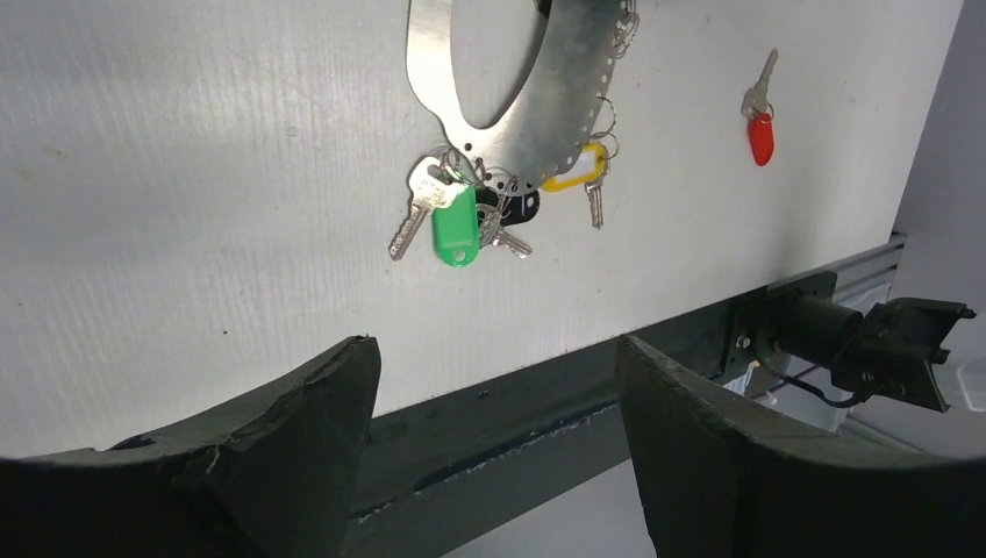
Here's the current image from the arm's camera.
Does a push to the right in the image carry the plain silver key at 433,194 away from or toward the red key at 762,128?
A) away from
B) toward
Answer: B
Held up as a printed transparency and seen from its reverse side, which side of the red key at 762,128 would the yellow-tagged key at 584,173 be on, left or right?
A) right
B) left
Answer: A
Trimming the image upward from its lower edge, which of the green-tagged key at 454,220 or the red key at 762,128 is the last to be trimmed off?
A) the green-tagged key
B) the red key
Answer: B
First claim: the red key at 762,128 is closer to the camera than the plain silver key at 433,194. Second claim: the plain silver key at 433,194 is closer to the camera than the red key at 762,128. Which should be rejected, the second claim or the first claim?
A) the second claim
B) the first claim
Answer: B
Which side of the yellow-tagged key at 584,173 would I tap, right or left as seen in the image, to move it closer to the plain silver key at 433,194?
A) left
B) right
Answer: B
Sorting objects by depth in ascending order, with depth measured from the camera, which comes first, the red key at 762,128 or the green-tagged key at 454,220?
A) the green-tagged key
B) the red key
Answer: A
